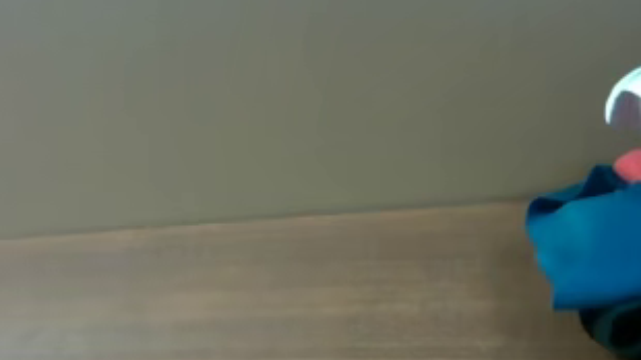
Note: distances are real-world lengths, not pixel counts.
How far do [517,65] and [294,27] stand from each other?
0.613 ft

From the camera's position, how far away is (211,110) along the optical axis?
2.044ft

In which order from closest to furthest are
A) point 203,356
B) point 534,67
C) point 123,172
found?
point 203,356 → point 534,67 → point 123,172

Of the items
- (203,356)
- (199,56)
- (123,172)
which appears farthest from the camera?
(123,172)

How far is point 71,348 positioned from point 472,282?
0.30 metres

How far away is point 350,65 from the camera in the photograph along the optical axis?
1.896 feet

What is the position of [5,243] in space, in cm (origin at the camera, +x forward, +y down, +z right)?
(73.8, 7.0, -34.3)

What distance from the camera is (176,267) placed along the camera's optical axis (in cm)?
59.9

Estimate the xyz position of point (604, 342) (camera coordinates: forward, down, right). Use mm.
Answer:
(334, 83, 146)

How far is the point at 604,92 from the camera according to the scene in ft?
1.79

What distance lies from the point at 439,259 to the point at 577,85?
18.2 centimetres

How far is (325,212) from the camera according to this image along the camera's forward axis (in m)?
0.65

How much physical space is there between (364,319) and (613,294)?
186 millimetres

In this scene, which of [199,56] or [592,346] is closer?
[592,346]

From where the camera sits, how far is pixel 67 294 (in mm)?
590

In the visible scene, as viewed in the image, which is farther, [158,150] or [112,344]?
[158,150]

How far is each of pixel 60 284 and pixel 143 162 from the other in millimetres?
139

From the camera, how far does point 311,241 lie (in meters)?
0.60

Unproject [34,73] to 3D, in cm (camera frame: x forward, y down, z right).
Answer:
(64.4, -9.9, -26.7)

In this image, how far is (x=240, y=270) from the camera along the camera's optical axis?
57.2 cm

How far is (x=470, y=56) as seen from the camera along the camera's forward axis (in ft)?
1.82

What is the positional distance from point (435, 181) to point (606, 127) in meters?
0.15

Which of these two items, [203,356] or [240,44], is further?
[240,44]
